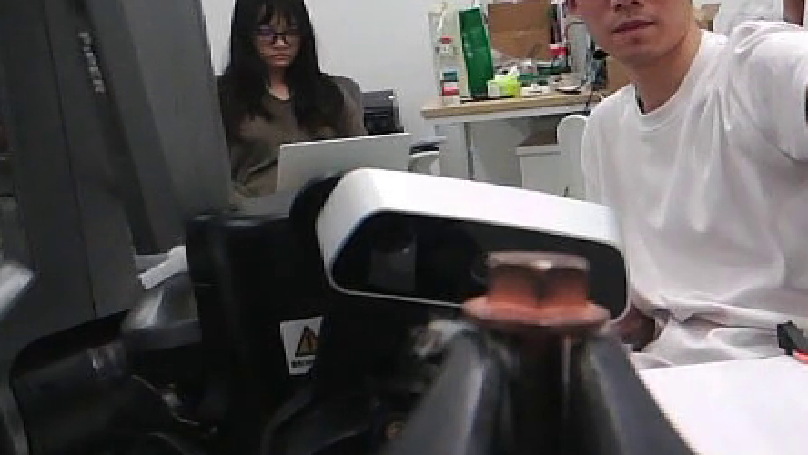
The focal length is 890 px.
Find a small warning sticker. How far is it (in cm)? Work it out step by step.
Position in the image: (303, 346)
Endpoints: (301, 319), (301, 374)
Span in pixels = 374 - 319 = 55 px
Actual span ≈ 1.5 cm
Distance from the camera = focal length · actual span / span in pixels = 890 · 1.5 / 55 = 24.3 cm
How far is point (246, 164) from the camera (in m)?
2.21
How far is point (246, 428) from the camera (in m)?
0.25
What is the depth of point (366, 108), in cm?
369.1
